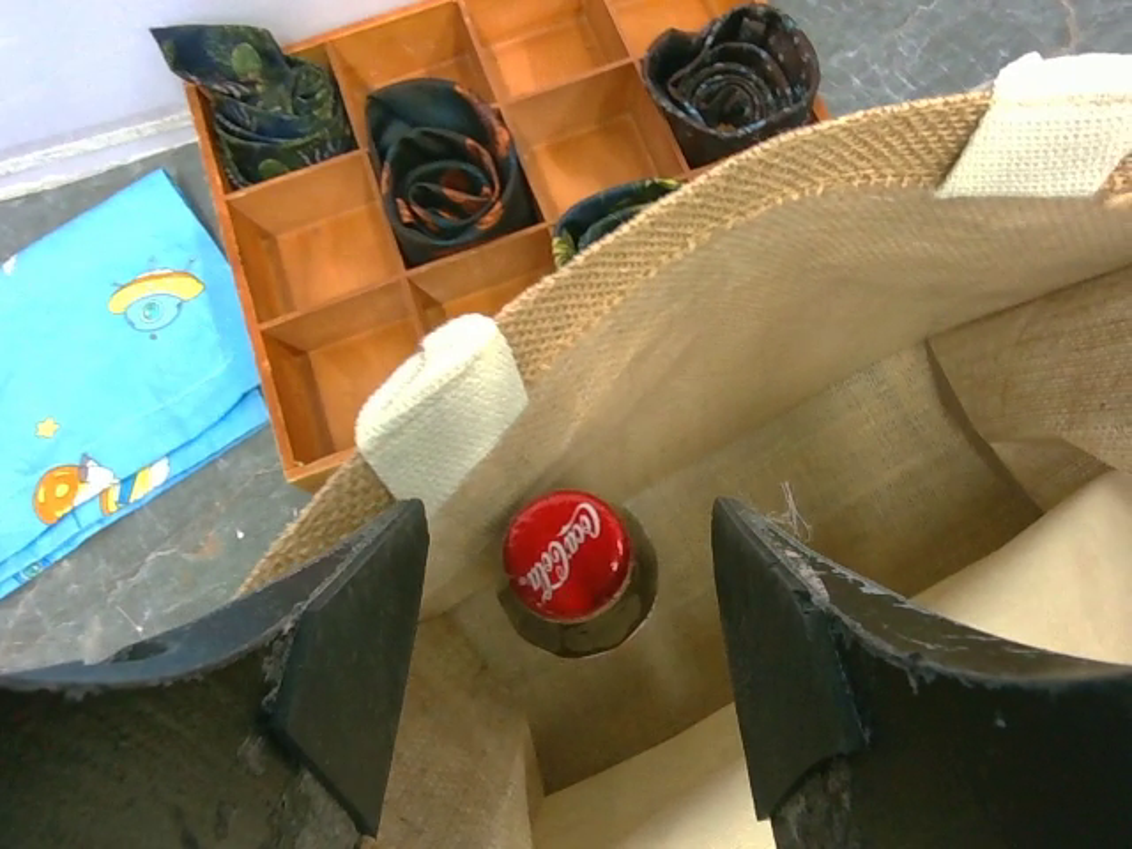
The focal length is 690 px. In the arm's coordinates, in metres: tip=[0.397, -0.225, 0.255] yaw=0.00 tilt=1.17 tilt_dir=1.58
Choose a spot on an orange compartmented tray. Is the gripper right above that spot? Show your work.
Orange compartmented tray: at (336, 308)
Going straight down, the gripper lands at: (584, 583)
Error right in the picture ≈ -0.132 m
Error up in the picture ≈ 0.145 m
Picture right, in the arm's axes = (cos(yaw), sin(yaw)) = (cos(0.00), sin(0.00)) = (1.000, 0.000)
Picture up, in the arm's axes = (-sin(yaw), cos(yaw)) = (0.000, 1.000)
Move = error right × picture right + error up × picture up = -0.132 × (1.000, 0.000) + 0.145 × (0.000, 1.000) = (-0.132, 0.145) m
New position = tip + move = (0.397, -0.225) + (-0.132, 0.145) = (0.265, -0.080) m
Distance to move = √((-0.132)² + 0.145²) = 0.196 m
Lined up (within 0.02 m)? 0.196 ≥ 0.02, so no
